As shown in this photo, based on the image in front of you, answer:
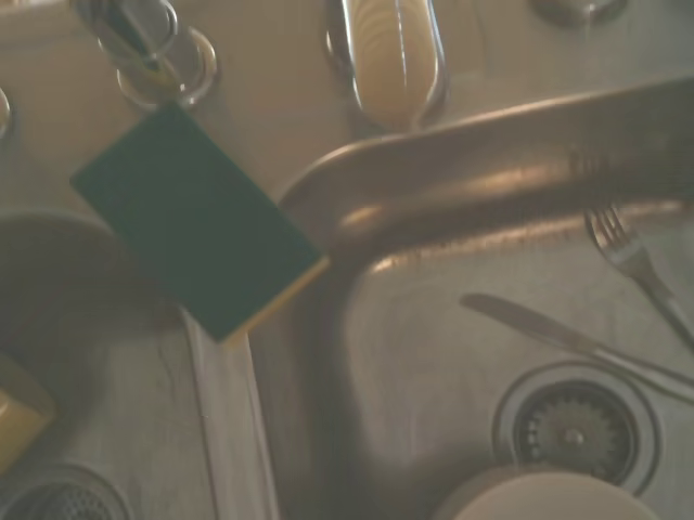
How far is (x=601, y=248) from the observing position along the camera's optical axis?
19.60 inches

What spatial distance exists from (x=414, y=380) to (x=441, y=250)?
10.2 centimetres

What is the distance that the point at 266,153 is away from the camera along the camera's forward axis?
41.7 cm

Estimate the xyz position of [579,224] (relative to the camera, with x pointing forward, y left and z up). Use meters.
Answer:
(0.497, -0.170, 0.030)

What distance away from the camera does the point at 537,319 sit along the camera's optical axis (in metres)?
0.49

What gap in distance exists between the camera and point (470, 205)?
1.594 feet

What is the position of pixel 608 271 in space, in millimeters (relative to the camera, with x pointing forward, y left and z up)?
(496, -192, -6)

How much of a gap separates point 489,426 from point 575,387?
0.07 meters

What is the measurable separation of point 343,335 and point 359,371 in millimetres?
30

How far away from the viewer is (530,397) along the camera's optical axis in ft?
1.61

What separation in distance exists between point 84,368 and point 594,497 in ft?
1.23

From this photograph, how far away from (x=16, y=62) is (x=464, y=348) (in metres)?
0.40

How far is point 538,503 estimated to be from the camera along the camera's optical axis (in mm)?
393

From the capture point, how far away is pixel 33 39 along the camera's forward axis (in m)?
0.49

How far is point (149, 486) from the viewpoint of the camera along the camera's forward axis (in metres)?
0.49

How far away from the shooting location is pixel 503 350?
19.39 inches

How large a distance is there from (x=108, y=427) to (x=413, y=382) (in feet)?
0.77

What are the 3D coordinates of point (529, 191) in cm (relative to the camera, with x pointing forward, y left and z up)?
(48.2, -12.8, 5.4)
